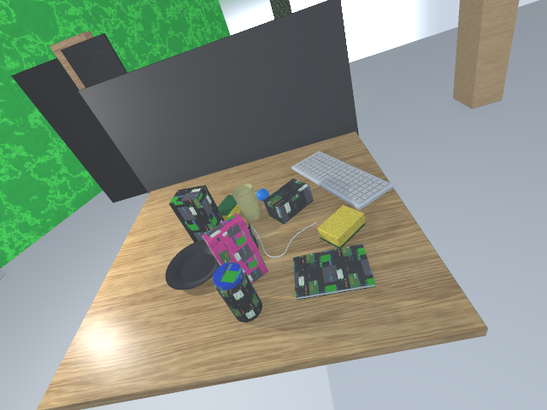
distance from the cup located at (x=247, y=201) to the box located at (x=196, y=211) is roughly 0.150 m
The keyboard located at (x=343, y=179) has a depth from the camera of 0.921 m.
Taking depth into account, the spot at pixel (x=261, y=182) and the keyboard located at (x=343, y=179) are 0.314 m apart.
